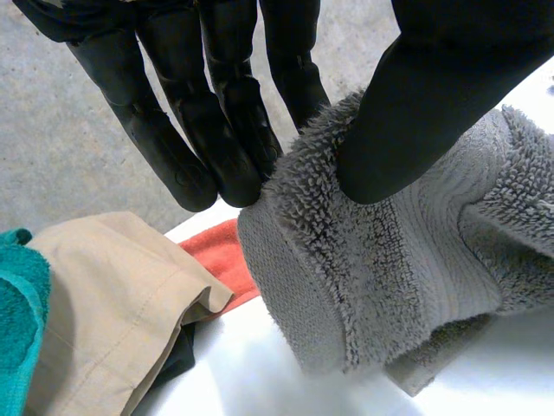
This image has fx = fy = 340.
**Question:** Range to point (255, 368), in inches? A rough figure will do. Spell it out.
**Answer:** ten inches

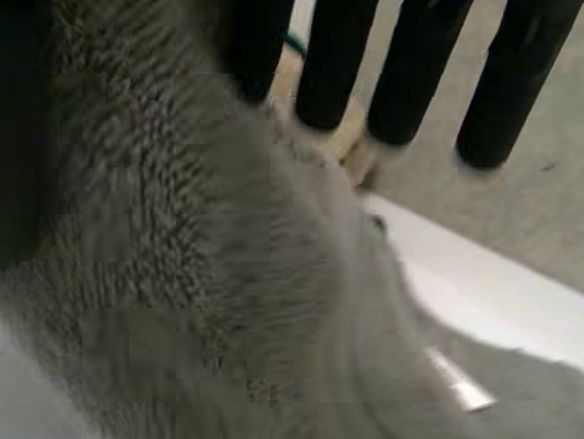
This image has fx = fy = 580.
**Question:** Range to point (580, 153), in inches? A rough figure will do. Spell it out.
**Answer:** twenty-two inches

